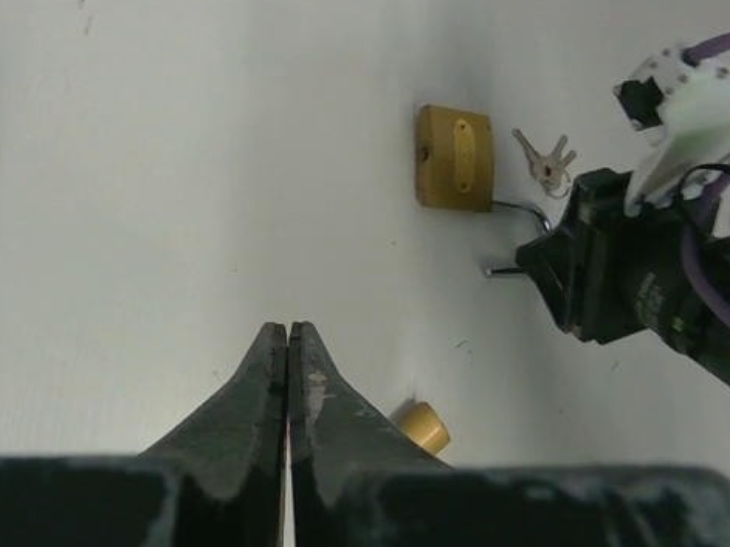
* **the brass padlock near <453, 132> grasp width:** 0.05m
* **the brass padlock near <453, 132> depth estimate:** 0.44m
